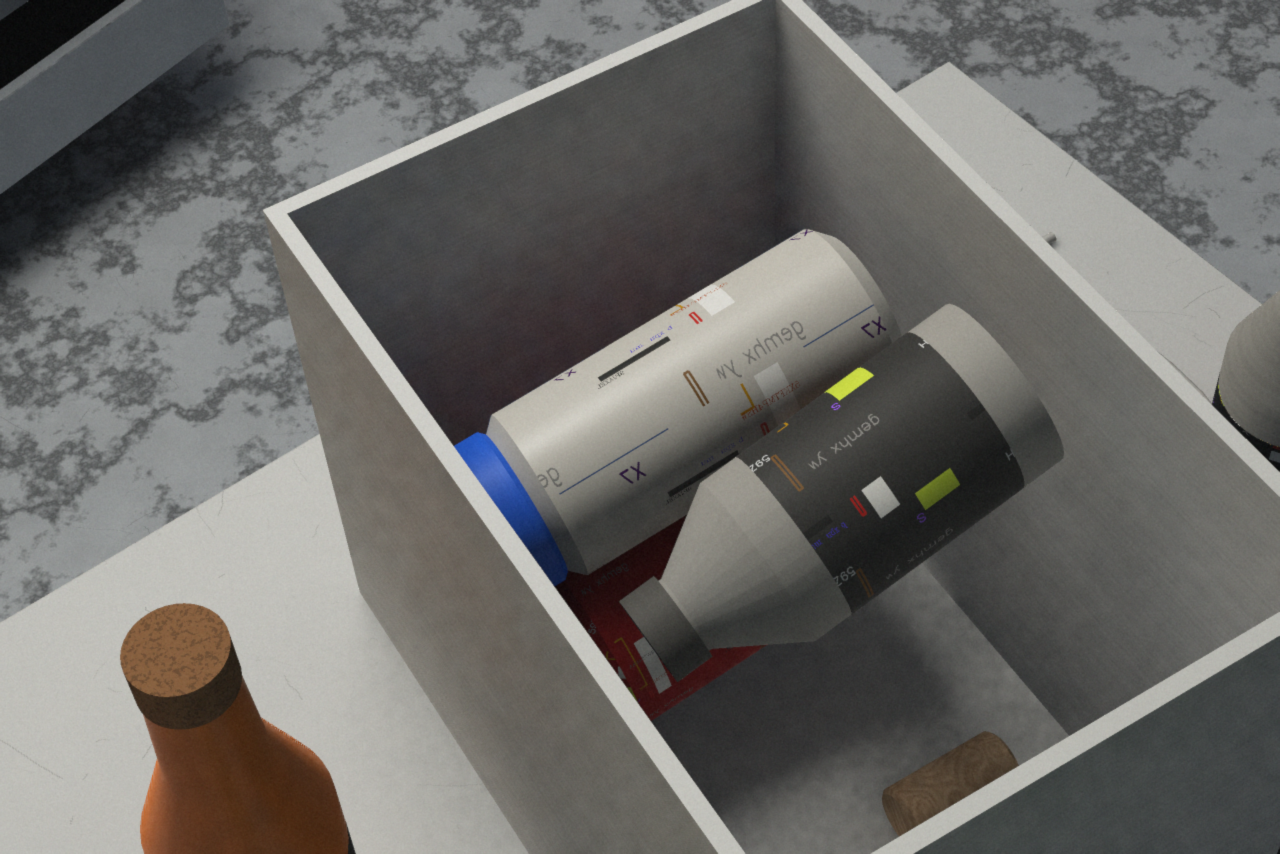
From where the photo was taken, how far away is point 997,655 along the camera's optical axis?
862mm

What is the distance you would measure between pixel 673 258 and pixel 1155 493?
227 millimetres

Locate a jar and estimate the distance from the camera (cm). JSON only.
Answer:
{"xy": [676, 402], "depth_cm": 72.0}

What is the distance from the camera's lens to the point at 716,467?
2.393ft

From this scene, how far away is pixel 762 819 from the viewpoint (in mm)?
823

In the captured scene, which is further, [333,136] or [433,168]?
[333,136]

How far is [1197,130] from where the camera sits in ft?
6.52

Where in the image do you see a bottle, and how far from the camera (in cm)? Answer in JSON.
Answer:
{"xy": [848, 495], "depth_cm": 65.3}

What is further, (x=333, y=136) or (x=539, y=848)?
(x=333, y=136)

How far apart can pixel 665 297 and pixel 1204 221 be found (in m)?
1.17

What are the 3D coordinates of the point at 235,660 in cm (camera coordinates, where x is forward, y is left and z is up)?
(61.4, 11.1, -6.4)

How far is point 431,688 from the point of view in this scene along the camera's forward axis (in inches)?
33.41

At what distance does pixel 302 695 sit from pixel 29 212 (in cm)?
123.0

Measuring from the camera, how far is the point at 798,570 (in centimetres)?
65.2

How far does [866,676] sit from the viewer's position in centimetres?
85.9

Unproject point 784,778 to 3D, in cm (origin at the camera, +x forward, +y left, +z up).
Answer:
(83.3, -5.4, -13.0)

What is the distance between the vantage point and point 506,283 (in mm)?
806

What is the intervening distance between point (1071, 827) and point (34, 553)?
1281 mm

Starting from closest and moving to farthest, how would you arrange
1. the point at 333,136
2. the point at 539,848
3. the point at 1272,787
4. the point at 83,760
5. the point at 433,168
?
the point at 1272,787 → the point at 433,168 → the point at 539,848 → the point at 83,760 → the point at 333,136
